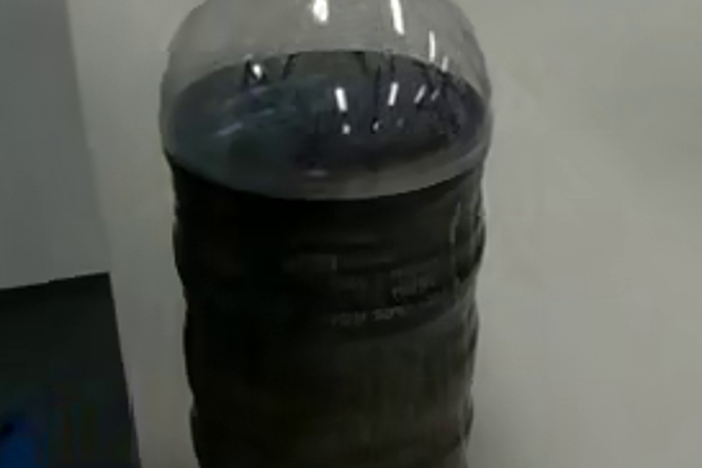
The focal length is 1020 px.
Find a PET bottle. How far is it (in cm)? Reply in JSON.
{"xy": [330, 237], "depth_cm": 18.6}
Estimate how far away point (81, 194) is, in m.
1.591
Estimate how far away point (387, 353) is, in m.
0.200
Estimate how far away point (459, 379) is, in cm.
22.5
